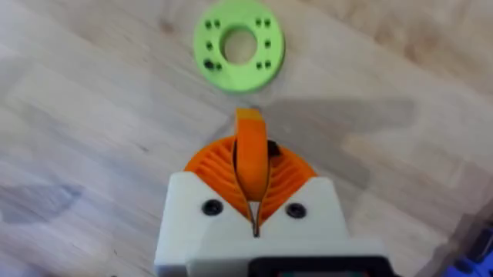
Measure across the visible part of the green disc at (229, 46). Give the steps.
True size ≈ 8.8 cm
Opposite edges: (194, 46), (284, 46)
Size in pixels = 284 - 194 = 90 px
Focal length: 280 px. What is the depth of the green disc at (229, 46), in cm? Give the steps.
Distance from the camera = focal length · true size / size in pixels = 280 · 8.8 / 90 = 27.4 cm
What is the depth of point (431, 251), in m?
0.303
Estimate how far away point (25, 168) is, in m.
0.318
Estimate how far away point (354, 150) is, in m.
0.298
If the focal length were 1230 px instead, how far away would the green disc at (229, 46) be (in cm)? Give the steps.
Distance from the camera = focal length · true size / size in pixels = 1230 · 8.8 / 90 = 120.3 cm
